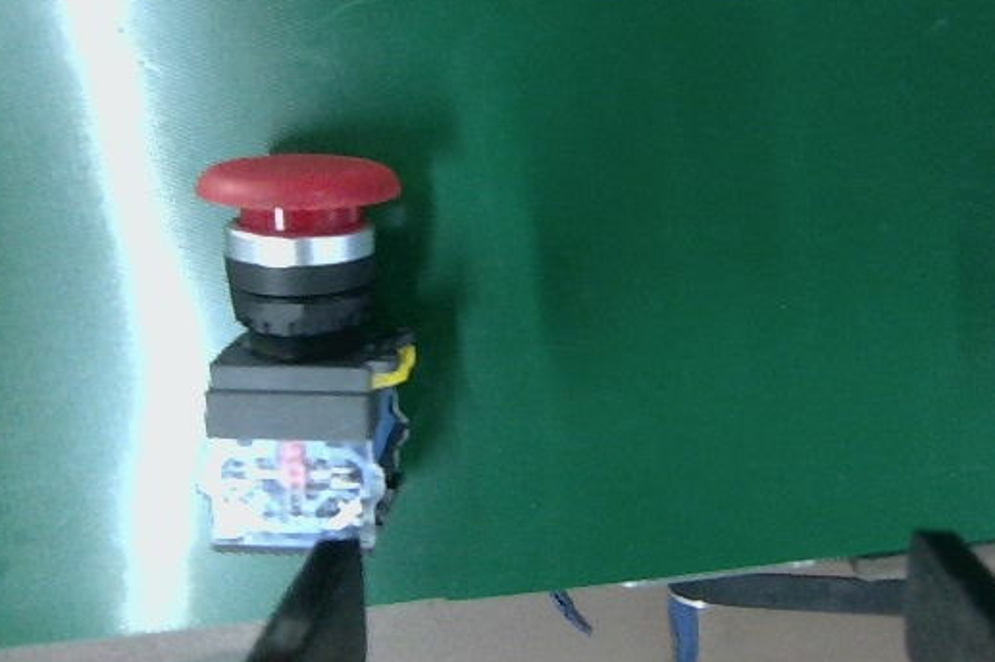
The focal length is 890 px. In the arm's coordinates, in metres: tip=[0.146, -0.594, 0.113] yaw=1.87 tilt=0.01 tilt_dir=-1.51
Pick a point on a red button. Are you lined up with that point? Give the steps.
Red button: at (287, 193)
Going straight down, the gripper lands at: (619, 468)
Gap right in the picture ≈ -0.064 m
Gap up in the picture ≈ 0.067 m
Picture right, in the arm's axes = (cos(yaw), sin(yaw)) = (cos(1.87), sin(1.87)) = (-0.295, 0.956)
Picture up, in the arm's axes = (-sin(yaw), cos(yaw)) = (-0.956, -0.295)
Move = gap right × picture right + gap up × picture up = -0.064 × (-0.295, 0.956) + 0.067 × (-0.956, -0.295) = (-0.045, -0.081) m
Target = tip + move = (0.146, -0.594) + (-0.045, -0.081) = (0.101, -0.675) m
Length of the move = √((-0.045)² + (-0.081)²) = 0.093 m
Lined up (within 0.02 m)? 0.093 ≥ 0.02, so no
